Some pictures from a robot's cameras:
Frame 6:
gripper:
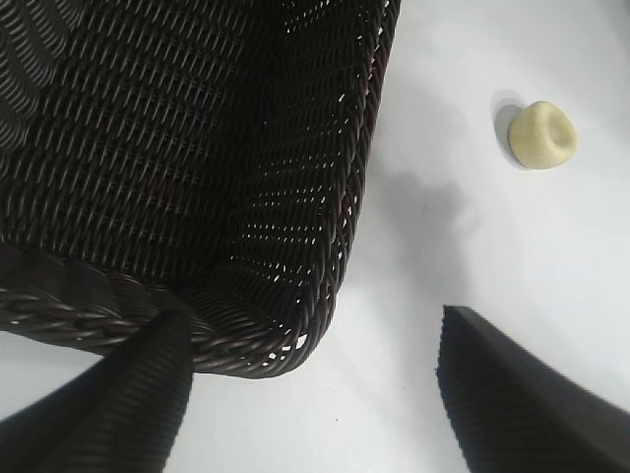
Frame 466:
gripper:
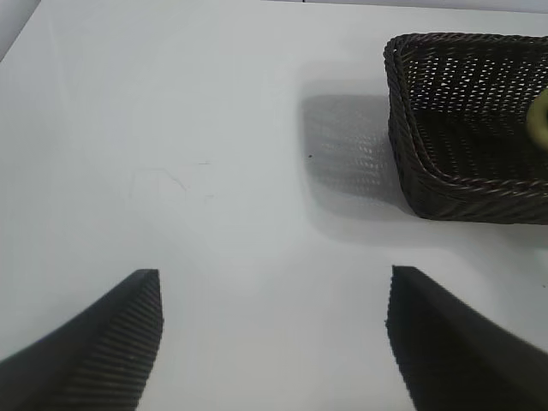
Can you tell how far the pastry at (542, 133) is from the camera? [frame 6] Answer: 530 mm
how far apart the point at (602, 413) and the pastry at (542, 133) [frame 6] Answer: 506 mm
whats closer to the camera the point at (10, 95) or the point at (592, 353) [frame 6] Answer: The point at (10, 95)
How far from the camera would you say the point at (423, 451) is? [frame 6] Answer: 414 mm
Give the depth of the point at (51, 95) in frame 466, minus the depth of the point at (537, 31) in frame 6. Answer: -136 mm
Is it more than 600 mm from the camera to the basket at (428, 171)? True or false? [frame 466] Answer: False
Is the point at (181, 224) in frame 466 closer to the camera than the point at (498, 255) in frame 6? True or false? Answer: True
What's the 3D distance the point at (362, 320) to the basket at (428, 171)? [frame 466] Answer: 132 mm
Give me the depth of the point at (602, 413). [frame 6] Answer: 77 mm
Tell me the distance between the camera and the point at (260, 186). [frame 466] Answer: 444 mm
